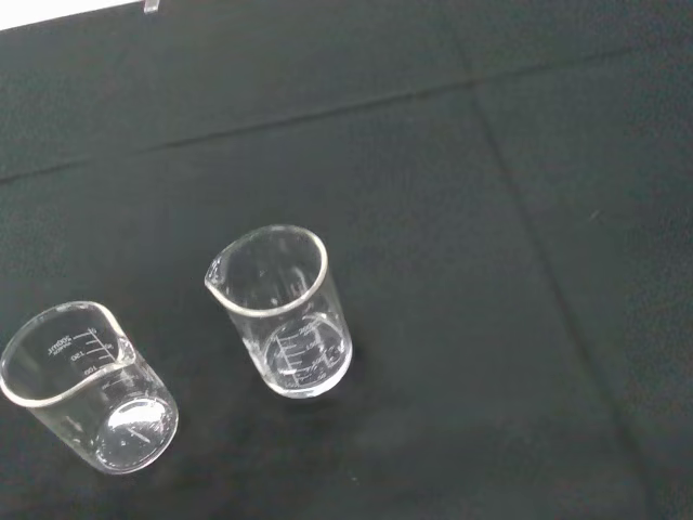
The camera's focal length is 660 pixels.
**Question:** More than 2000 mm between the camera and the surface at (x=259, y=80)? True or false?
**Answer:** False.

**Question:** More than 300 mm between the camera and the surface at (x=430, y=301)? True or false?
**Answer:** True.

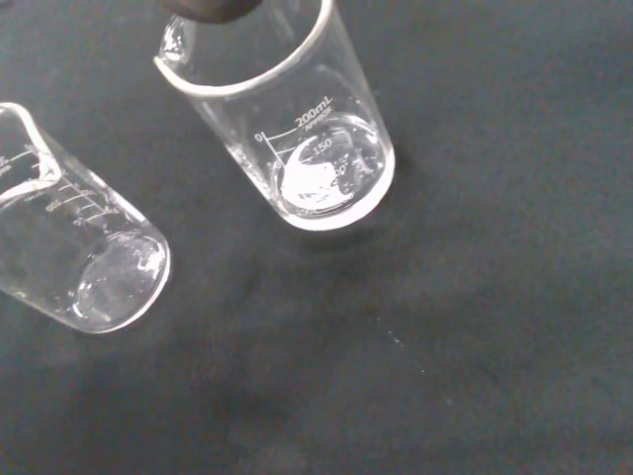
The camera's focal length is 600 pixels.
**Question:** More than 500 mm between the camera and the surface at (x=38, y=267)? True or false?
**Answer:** False.

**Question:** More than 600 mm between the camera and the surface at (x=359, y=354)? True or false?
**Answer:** False.

